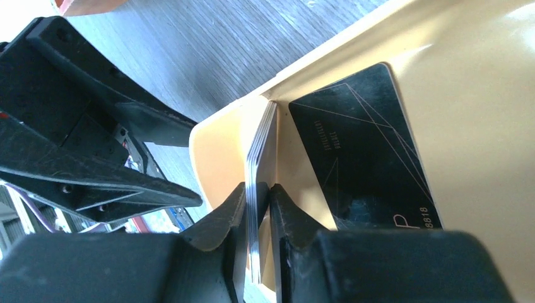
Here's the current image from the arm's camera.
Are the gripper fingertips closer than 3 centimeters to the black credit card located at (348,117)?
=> no
